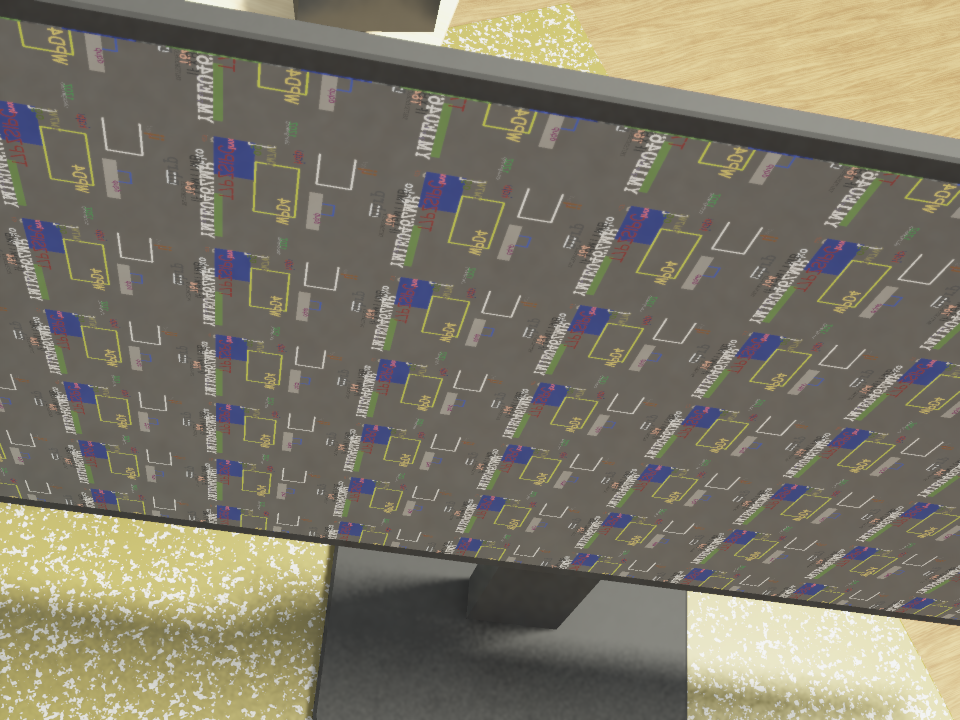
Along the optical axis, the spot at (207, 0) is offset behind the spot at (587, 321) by 24.0 cm.
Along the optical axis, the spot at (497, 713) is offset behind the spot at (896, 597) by 10.4 cm.
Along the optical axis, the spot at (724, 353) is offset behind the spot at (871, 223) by 7.3 cm.
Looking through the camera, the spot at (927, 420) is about 46.0 cm away.
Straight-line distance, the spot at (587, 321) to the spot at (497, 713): 39.3 cm.
